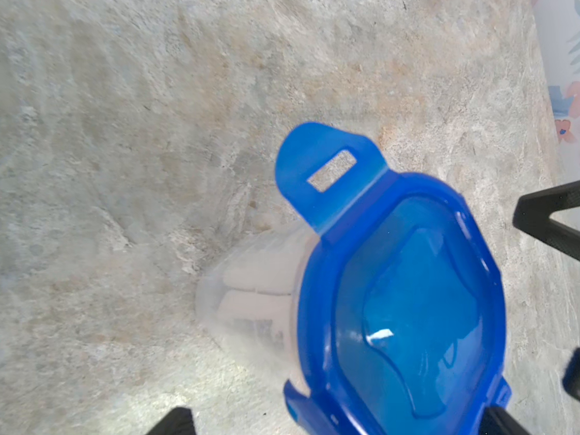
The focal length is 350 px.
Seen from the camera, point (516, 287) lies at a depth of 365 millimetres.
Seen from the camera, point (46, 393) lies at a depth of 177 millimetres.
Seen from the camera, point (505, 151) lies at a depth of 391 millimetres.
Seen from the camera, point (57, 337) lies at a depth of 182 millimetres.
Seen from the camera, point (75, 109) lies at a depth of 199 millimetres.
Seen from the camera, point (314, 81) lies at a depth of 270 millimetres.
